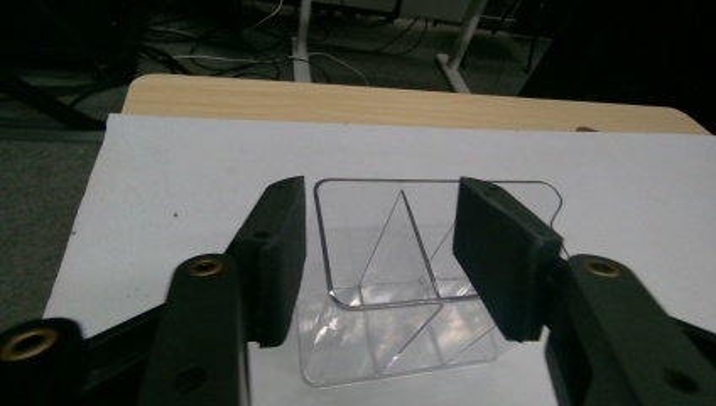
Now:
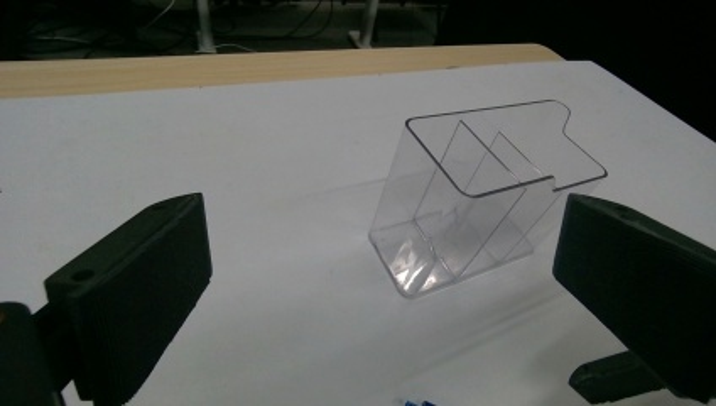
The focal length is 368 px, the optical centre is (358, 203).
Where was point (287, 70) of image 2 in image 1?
[420, 113]
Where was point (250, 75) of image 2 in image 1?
[385, 114]
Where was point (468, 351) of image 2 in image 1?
out of view
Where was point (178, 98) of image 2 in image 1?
[325, 136]
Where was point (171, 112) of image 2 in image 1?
[319, 151]
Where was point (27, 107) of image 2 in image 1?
[194, 129]
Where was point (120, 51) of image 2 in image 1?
[222, 48]
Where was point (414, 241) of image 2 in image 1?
hidden
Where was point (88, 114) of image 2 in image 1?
[245, 143]
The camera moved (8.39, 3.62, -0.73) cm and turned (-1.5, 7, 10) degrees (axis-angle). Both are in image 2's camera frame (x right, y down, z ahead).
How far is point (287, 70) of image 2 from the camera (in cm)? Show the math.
Same point in image 1: (420, 113)
Lens distortion: small
With the camera's turn undone = (420, 113) rotated by (1.5, -7, -10) degrees = (358, 98)
Parallax in x = 358 - 287 = 71 px
Pixels from centre = 358 - 358 = 0 px
Depth = (focal length × move right - pixels from centre × move ahead) / parallax = (368 × 8.39 - 0 × (-0.73)) / 71 = (3087.52 - 0) / 71 = 3087.52 / 71 = 43.5 cm
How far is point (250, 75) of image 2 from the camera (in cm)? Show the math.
Same point in image 1: (385, 114)
Lens distortion: small
With the camera's turn undone = (385, 114) rotated by (1.5, -7, -10) degrees = (323, 104)
Parallax in x = 323 - 250 = 73 px
Pixels from centre = 323 - 358 = -35 px
Depth = (focal length × move right - pixels from centre × move ahead) / parallax = (368 × 8.39 - (-35) × (-0.73)) / 73 = (3087.52 - 25.55) / 73 = 3061.97 / 73 = 41.9 cm
